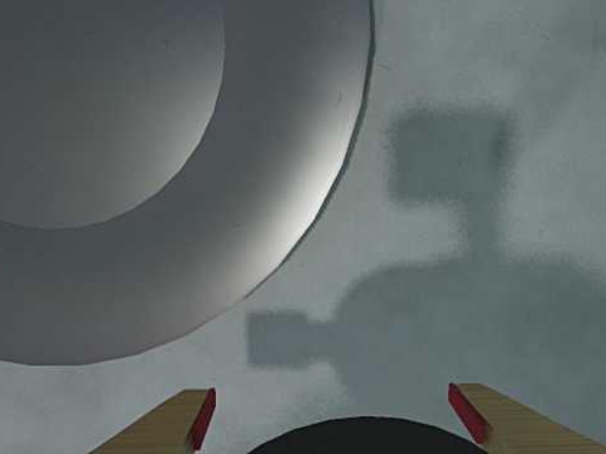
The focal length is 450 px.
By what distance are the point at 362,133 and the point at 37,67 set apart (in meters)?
0.135

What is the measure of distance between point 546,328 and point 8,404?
239 millimetres

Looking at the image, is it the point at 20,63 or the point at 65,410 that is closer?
the point at 20,63

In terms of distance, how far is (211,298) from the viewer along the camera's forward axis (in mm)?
175

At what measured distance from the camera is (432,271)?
0.180 m

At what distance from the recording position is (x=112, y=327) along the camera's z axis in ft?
0.595

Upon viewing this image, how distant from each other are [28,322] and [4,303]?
0.013m

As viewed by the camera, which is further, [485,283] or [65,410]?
[65,410]

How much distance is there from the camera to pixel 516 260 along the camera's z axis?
17.7cm

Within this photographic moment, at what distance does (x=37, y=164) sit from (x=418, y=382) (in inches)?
7.24

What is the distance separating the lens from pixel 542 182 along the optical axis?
172 millimetres

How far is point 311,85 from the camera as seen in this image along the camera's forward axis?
16.4 cm

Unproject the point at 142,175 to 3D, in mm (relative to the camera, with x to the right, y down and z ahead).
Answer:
(-66, -21, 184)

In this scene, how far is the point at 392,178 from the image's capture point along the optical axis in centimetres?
17.8

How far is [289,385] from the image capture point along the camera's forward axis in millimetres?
192

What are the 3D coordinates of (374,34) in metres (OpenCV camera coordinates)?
(0.028, -0.075, 0.173)

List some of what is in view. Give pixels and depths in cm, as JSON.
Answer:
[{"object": "plate", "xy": [112, 163], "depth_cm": 18.4}]
